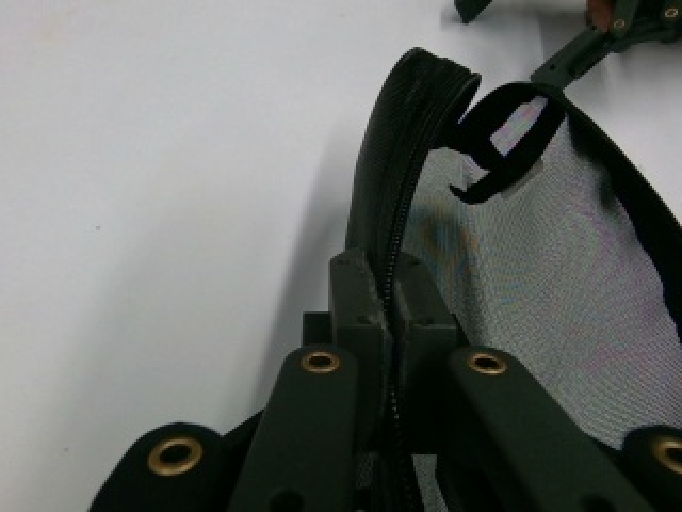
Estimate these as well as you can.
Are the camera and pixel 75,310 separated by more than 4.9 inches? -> Yes.
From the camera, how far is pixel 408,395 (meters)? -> I'd estimate 0.082 meters.
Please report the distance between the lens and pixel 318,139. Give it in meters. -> It's about 0.246 meters away.
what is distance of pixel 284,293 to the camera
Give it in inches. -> About 7.7 inches from the camera.
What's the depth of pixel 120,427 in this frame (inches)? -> It's about 6.4 inches away.
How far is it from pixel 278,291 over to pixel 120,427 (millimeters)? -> It comes to 77 millimeters.
